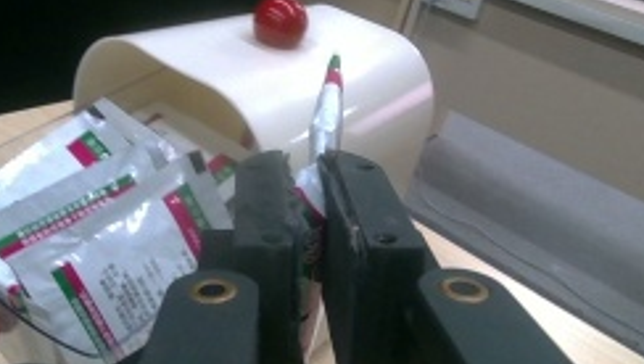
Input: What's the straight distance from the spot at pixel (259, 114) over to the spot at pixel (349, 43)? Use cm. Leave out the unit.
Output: 10
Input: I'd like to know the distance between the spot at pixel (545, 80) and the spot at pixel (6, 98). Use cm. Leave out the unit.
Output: 126
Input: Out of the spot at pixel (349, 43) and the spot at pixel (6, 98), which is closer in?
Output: spot at pixel (349, 43)
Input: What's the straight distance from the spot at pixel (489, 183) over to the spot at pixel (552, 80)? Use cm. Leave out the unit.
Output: 62
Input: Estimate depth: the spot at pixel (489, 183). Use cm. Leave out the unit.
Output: 208
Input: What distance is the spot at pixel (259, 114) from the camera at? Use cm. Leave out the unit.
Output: 22
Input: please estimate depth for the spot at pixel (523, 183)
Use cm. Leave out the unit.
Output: 214
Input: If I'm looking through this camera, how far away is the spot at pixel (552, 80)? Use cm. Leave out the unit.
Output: 151
